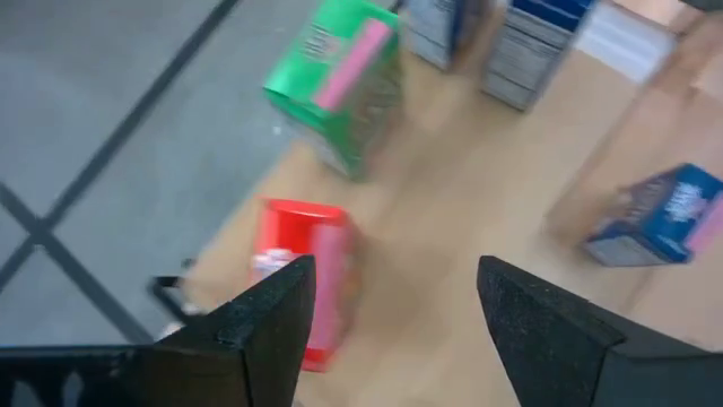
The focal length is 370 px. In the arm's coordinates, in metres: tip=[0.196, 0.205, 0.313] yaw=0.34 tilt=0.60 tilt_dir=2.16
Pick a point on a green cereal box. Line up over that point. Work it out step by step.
Green cereal box: pixel (332, 86)
Spot straight below the gripper: (417, 284)
Offset right in the picture ≈ -0.034 m
Offset up in the picture ≈ 0.093 m
Picture right, in the arm's axes = (cos(yaw), sin(yaw)) = (cos(0.34), sin(0.34)) = (0.943, 0.333)
Picture up, in the arm's axes = (-sin(yaw), cos(yaw)) = (-0.333, 0.943)
Move = offset right × picture right + offset up × picture up = -0.034 × (0.943, 0.333) + 0.093 × (-0.333, 0.943) = (-0.063, 0.076) m
Target = tip + move = (0.196, 0.205) + (-0.063, 0.076) = (0.133, 0.281) m
Distance to move = √((-0.063)² + 0.076²) = 0.099 m
Lined up to begin with (within 0.02 m)? 0.099 ≥ 0.02, so no
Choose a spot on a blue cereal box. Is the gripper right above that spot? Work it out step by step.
Blue cereal box: pixel (659, 226)
Spot straight below the gripper: (417, 284)
Offset right in the picture ≈ 0.186 m
Offset up in the picture ≈ 0.043 m
Picture right, in the arm's axes = (cos(yaw), sin(yaw)) = (cos(0.34), sin(0.34)) = (0.943, 0.333)
Picture up, in the arm's axes = (-sin(yaw), cos(yaw)) = (-0.333, 0.943)
Move = offset right × picture right + offset up × picture up = 0.186 × (0.943, 0.333) + 0.043 × (-0.333, 0.943) = (0.161, 0.102) m
Target = tip + move = (0.196, 0.205) + (0.161, 0.102) = (0.357, 0.307) m
Distance to move = √(0.161² + 0.102²) = 0.191 m
Lined up (within 0.02 m)? 0.191 ≥ 0.02, so no
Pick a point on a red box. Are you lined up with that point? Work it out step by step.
Red box: pixel (305, 227)
Spot straight below the gripper: (417, 284)
Offset right in the picture ≈ -0.047 m
Offset up in the picture ≈ 0.023 m
Picture right, in the arm's axes = (cos(yaw), sin(yaw)) = (cos(0.34), sin(0.34)) = (0.943, 0.333)
Picture up, in the arm's axes = (-sin(yaw), cos(yaw)) = (-0.333, 0.943)
Move = offset right × picture right + offset up × picture up = -0.047 × (0.943, 0.333) + 0.023 × (-0.333, 0.943) = (-0.052, 0.006) m
Target = tip + move = (0.196, 0.205) + (-0.052, 0.006) = (0.144, 0.211) m
Distance to move = √((-0.052)² + 0.006²) = 0.052 m
Lined up (within 0.02 m)? 0.052 ≥ 0.02, so no
